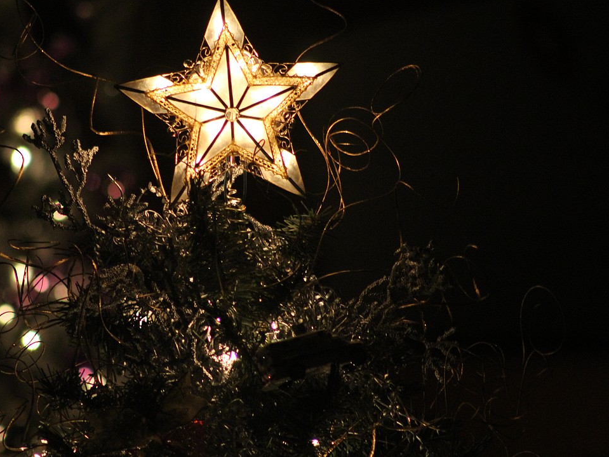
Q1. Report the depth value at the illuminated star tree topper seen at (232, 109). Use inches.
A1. Approx. 28.4 inches

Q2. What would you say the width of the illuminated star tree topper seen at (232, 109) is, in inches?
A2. Approx. 7.1 inches

